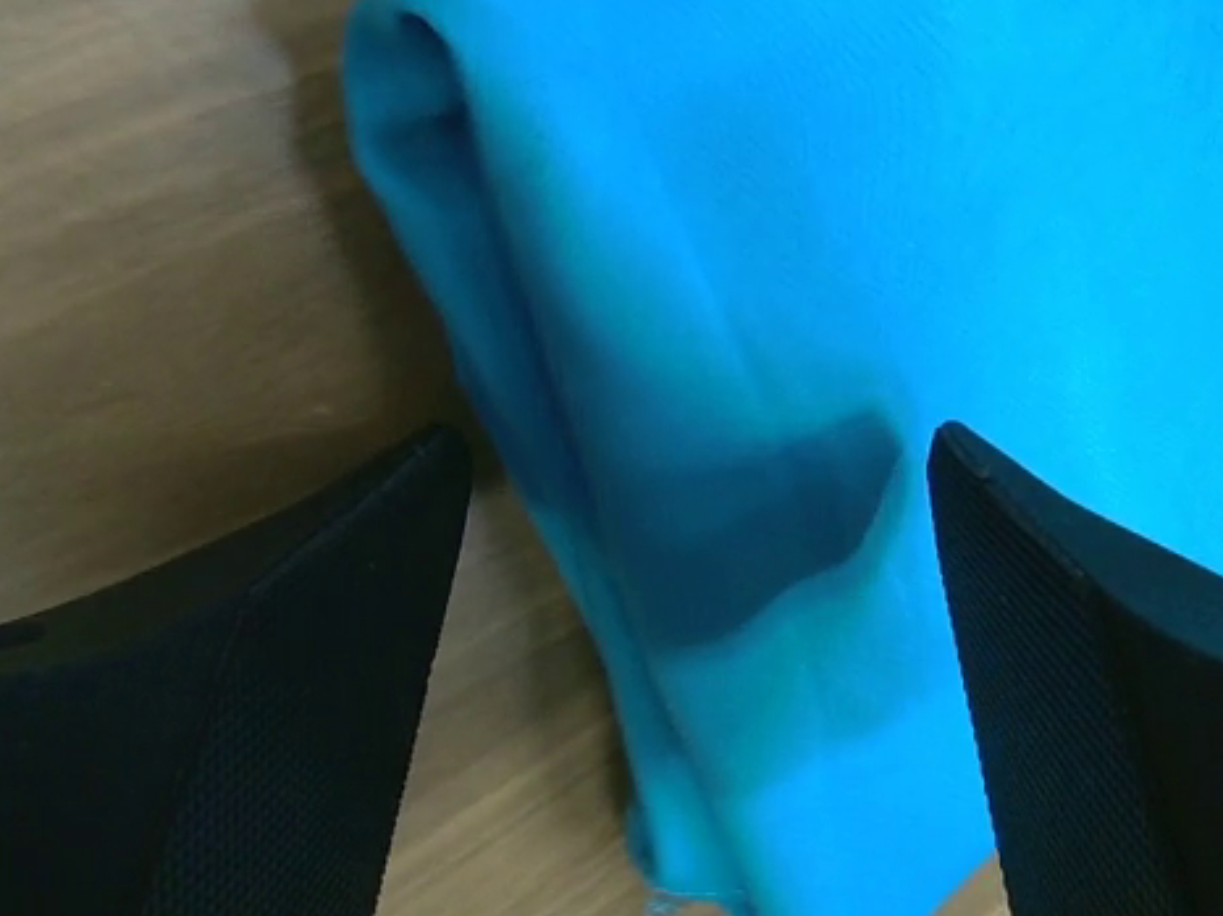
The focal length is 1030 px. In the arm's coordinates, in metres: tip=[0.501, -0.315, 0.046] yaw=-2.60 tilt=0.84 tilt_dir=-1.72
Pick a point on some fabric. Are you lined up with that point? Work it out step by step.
Fabric: at (1022, 85)
Where the gripper would land, going straight down: (689, 443)
Gap right in the image ≈ 0.058 m
Gap up in the image ≈ 0.049 m
Image right, in the arm's axes = (cos(yaw), sin(yaw)) = (cos(-2.60), sin(-2.60)) = (-0.857, -0.516)
Image up, in the arm's axes = (-sin(yaw), cos(yaw)) = (0.516, -0.857)
Move = gap right × image right + gap up × image up = 0.058 × (-0.857, -0.516) + 0.049 × (0.516, -0.857) = (-0.024, -0.072) m
New position = tip + move = (0.501, -0.315) + (-0.024, -0.072) = (0.477, -0.387) m
Distance to move = √((-0.024)² + (-0.072)²) = 0.076 m
Lined up (within 0.02 m)? 0.076 ≥ 0.02, so no
